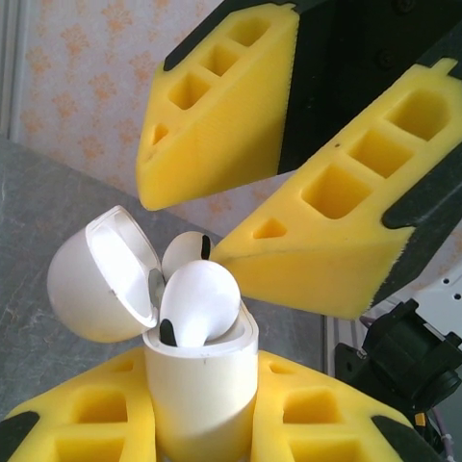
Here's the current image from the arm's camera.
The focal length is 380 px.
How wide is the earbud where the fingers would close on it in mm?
The earbud: about 14 mm.
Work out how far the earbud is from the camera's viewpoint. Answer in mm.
Depth: 67 mm.
